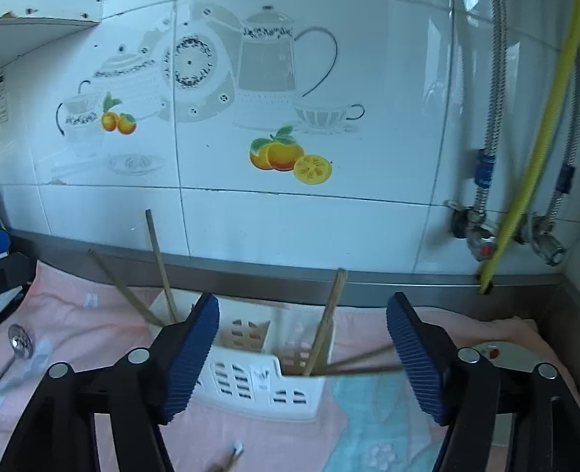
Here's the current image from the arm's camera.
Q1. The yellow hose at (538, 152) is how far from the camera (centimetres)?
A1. Estimated at 25.6 cm.

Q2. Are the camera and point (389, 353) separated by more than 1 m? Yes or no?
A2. No.

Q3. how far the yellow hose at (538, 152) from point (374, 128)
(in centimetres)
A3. I'd say 21.2 cm.

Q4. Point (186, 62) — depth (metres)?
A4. Estimated at 0.298 m.

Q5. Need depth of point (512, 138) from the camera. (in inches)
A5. It's 11.5 in away.

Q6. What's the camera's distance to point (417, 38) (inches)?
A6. Looks like 10.1 in.

